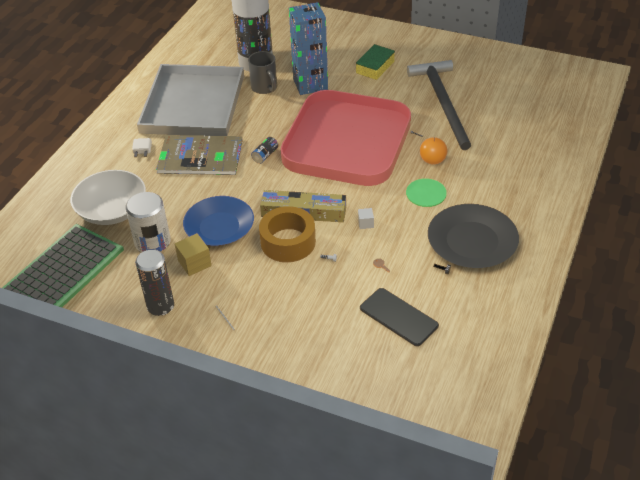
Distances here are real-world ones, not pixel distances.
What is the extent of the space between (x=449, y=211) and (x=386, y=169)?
6.80 inches

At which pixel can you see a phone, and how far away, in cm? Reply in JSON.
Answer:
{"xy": [399, 316], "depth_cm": 171.3}

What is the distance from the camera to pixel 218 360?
967 mm

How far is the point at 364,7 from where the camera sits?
3754mm

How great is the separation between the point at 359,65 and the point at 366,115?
0.170 metres

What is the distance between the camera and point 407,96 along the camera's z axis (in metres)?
2.201

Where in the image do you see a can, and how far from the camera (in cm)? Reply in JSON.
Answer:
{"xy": [155, 282], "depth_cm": 167.2}

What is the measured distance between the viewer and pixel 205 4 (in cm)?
252.3

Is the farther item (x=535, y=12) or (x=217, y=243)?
(x=535, y=12)

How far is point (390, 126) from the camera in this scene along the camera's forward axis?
2.118 meters

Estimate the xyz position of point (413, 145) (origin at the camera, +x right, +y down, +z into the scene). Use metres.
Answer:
(0.211, -0.213, 2.072)

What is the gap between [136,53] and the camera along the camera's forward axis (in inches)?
140.67

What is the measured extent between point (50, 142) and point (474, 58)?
63.37 inches

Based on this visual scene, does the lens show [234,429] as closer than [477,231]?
Yes

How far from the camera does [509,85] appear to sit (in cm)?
221.8

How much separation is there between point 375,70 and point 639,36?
1.751 metres

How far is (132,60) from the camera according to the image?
354.0 centimetres

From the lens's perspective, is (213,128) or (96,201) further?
(213,128)

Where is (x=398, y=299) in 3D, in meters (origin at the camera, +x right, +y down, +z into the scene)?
(0.149, 0.113, 1.742)
